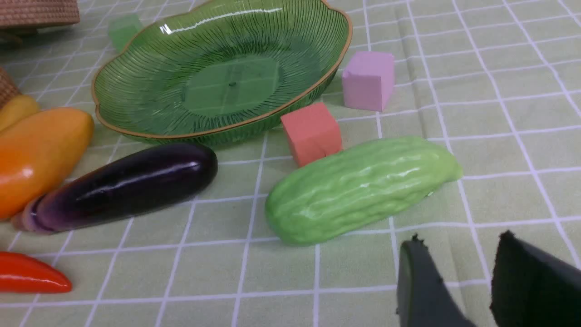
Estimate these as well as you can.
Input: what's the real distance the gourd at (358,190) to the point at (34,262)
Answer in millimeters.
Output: 225mm.
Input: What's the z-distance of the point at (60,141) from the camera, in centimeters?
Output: 34.5cm.
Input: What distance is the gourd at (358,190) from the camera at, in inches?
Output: 9.2in.
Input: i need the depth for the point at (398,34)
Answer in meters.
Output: 0.430m.
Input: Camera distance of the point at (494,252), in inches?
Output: 9.4in.
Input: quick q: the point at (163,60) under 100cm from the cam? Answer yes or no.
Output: Yes.
